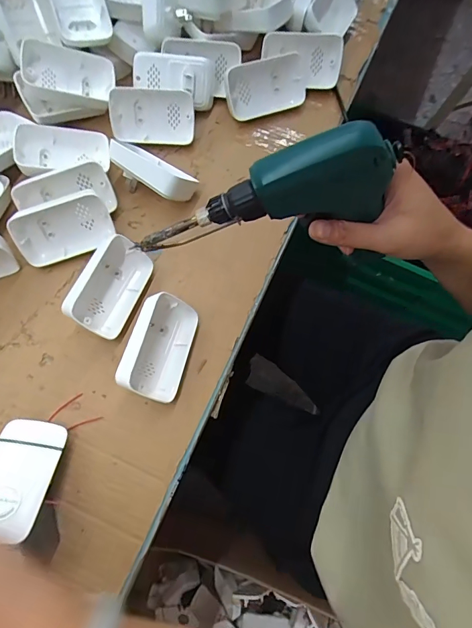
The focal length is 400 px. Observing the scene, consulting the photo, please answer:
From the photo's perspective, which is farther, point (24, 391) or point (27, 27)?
point (27, 27)

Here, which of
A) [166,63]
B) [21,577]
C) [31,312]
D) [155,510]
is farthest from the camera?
[166,63]

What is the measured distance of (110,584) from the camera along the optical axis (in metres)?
0.334

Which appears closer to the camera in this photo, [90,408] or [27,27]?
[90,408]

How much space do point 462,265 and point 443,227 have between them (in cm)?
4.5

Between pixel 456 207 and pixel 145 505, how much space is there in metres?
0.952

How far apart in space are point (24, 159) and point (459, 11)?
2.259m

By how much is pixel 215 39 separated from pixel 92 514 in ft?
1.738

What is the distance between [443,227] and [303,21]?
1.089 ft

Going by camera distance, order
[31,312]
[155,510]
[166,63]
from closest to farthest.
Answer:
[155,510] → [31,312] → [166,63]

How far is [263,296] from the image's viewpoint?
0.428m

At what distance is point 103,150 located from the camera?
471 mm

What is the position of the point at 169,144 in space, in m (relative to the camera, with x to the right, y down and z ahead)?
(-0.078, -0.199, 0.472)

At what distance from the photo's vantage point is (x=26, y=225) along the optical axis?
41.6 centimetres

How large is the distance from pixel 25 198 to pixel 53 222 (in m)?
0.041

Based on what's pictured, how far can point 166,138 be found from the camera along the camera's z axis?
19.41 inches

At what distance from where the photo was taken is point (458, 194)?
948 millimetres

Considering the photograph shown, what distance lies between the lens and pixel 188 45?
476 millimetres

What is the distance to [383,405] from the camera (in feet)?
1.346

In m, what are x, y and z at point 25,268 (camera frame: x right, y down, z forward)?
(-0.224, -0.048, 0.427)

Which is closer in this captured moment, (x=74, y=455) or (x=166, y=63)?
(x=74, y=455)

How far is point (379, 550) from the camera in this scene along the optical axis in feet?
0.966

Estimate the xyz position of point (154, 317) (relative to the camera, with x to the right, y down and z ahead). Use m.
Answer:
(-0.079, 0.004, 0.390)
